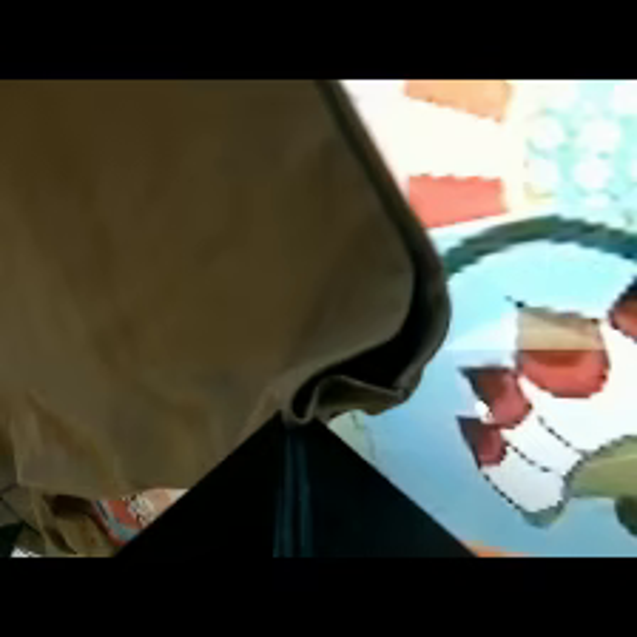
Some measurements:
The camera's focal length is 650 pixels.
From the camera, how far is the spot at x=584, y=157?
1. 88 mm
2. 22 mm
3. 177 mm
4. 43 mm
3
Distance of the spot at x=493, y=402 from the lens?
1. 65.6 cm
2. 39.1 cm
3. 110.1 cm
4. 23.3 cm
4
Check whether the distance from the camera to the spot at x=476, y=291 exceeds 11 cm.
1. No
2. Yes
2
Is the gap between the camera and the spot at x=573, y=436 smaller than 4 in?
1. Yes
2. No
2
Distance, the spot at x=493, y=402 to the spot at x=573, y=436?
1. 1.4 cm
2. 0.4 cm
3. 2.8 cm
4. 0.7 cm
3
